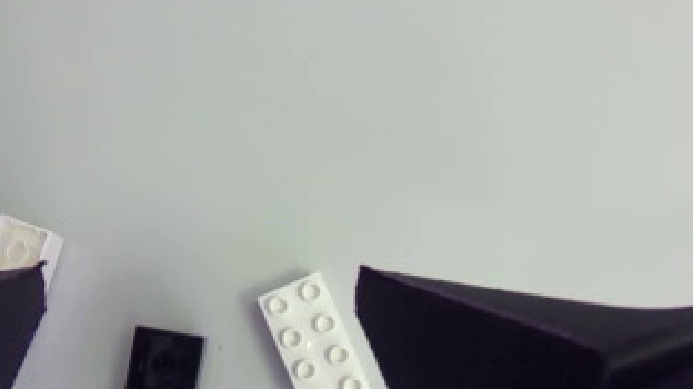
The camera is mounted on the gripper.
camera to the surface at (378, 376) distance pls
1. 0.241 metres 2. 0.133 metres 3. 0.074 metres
1
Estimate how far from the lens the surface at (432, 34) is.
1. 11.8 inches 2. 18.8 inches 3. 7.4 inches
1
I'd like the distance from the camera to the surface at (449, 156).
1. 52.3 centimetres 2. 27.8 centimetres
2
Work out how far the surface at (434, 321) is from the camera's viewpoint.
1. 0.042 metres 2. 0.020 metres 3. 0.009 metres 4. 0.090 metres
4
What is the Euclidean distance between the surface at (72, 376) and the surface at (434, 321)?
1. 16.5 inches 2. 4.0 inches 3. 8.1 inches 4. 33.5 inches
3
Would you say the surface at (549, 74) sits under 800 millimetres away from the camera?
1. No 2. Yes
2
